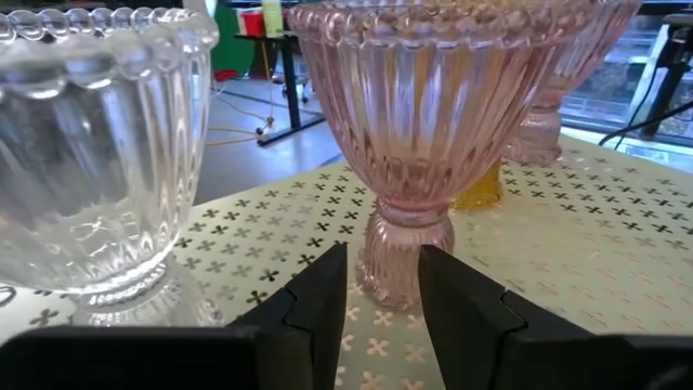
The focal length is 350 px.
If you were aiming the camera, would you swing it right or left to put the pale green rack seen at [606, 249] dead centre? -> right
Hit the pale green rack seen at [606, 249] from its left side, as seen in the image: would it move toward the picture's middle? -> no
